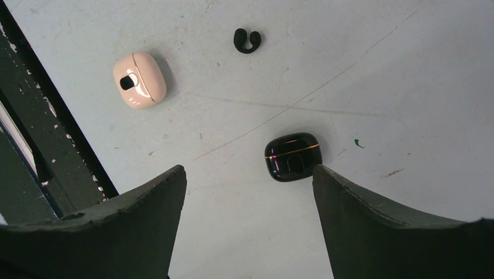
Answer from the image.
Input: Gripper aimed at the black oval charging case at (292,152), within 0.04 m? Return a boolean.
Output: False
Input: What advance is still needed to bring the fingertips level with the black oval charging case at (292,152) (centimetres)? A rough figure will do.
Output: 6 cm.
